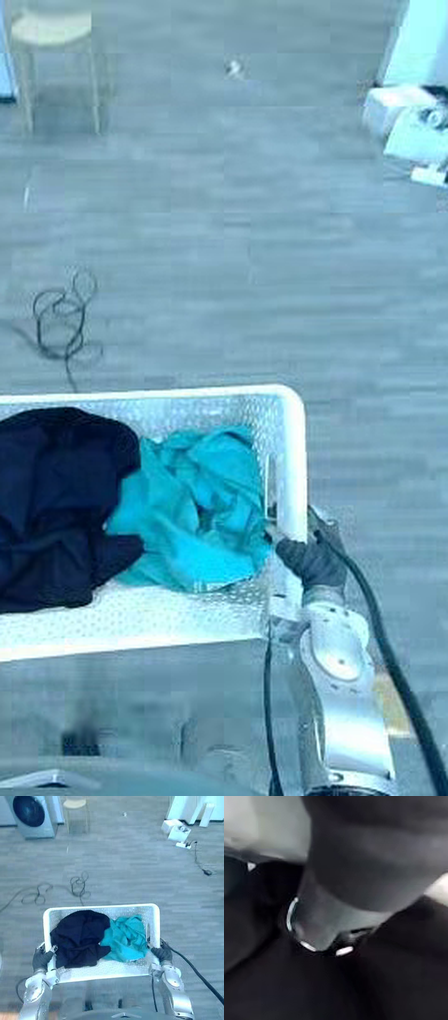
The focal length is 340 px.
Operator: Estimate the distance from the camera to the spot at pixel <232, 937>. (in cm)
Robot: 9.3 centimetres
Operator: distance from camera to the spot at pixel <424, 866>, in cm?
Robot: 7.4 centimetres
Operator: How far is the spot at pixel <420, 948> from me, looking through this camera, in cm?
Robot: 11.1 centimetres
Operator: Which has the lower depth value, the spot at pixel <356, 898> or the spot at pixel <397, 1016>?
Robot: the spot at pixel <356, 898>
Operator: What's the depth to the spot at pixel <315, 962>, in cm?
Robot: 10.9 centimetres
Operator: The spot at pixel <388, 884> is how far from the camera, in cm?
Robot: 7.7 centimetres
